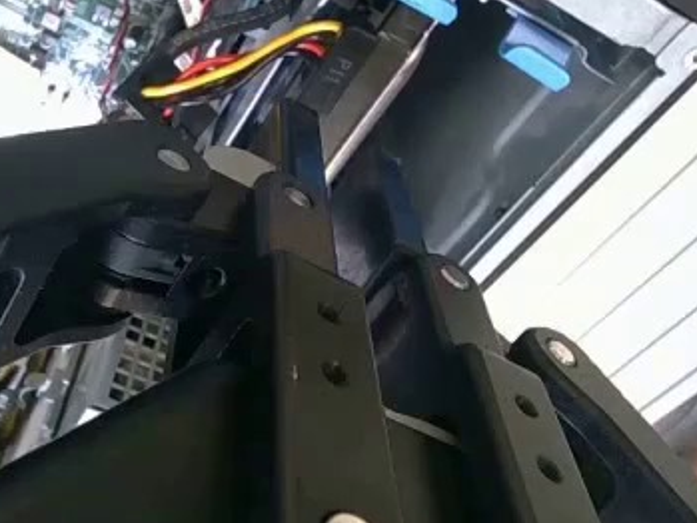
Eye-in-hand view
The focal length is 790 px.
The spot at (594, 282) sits 17.7 inches from the camera.
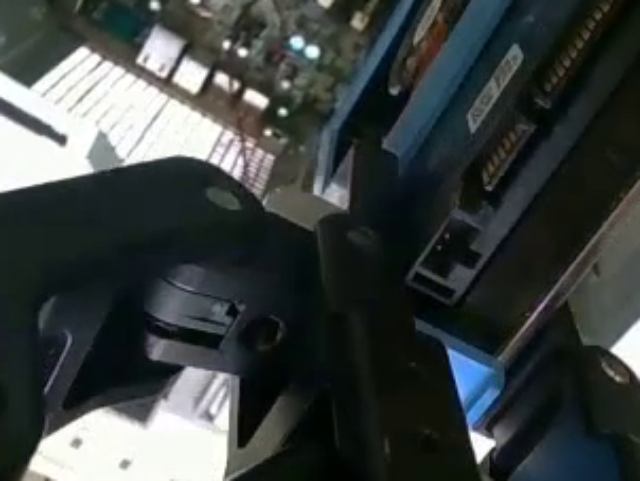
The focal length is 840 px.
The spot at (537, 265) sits 4.7 inches from the camera.
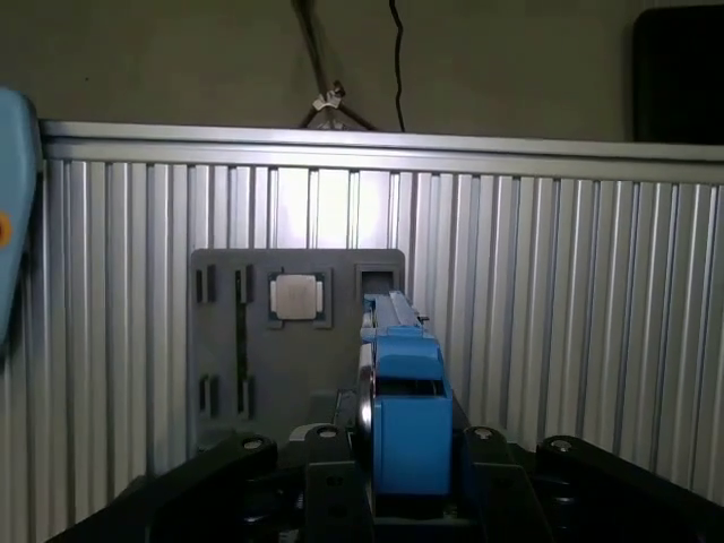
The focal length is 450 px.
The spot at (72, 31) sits 47.1 inches from the camera.
